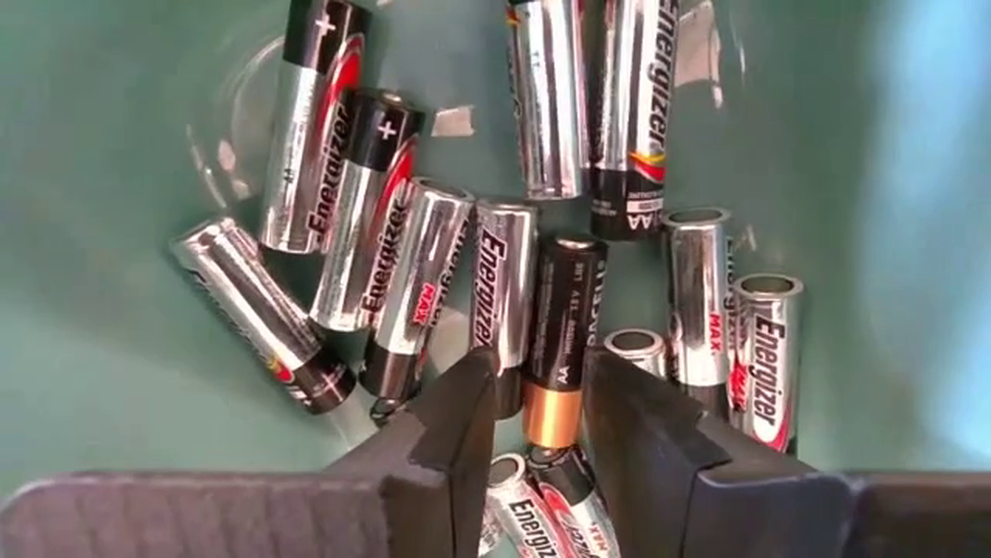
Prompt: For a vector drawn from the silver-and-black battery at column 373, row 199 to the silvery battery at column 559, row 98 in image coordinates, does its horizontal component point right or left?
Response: right

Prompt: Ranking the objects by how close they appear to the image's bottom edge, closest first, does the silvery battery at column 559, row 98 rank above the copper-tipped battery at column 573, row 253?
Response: no

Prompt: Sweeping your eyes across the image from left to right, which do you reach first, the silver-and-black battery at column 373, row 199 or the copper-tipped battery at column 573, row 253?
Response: the silver-and-black battery

